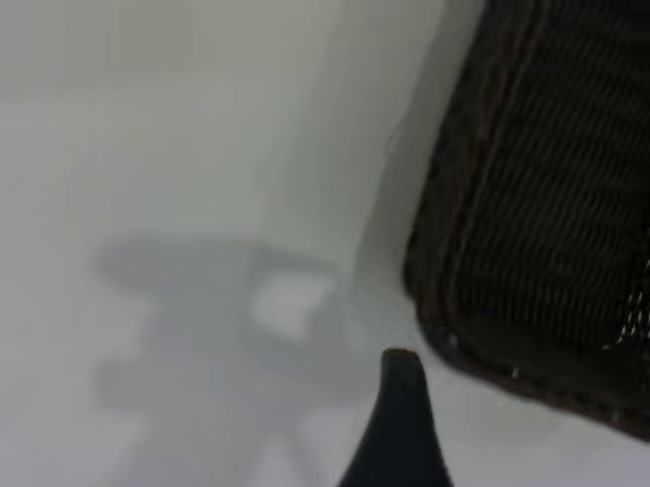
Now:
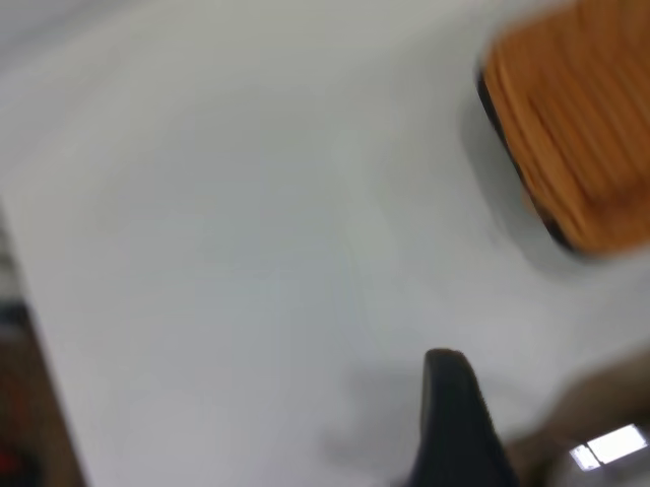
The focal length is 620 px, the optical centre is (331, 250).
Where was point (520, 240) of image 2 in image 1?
[485, 387]
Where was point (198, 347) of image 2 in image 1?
out of view
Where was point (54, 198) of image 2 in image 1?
out of view
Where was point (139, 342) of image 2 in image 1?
out of view
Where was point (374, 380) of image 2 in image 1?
out of view
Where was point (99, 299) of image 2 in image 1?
out of view
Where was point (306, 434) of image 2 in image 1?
out of view
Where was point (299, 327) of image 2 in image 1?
[111, 444]
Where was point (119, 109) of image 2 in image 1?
out of view
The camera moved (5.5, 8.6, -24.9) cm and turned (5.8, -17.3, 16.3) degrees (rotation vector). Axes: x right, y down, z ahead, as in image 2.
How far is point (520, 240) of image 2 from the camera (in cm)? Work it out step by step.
Match in image 1: (485, 387)
Lens distortion: small
Corrected for the turn = (485, 387) rotated by (-5.8, 17.3, -16.3) degrees = (763, 392)
Shift in x = 763 - 520 = 243 px
Pixels from centre = 763 - 331 = 432 px
Depth = (focal length * move right - pixels from centre * move ahead) / shift = (620 * 5.5 - 432 * (-24.9)) / 243 = (3410 - (-10756.8)) / 243 = 14166.8 / 243 = 58.3 cm
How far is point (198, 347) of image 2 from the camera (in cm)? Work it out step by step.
Match in image 1: out of view, so can't triangulate
Depth ~ 61.7 cm
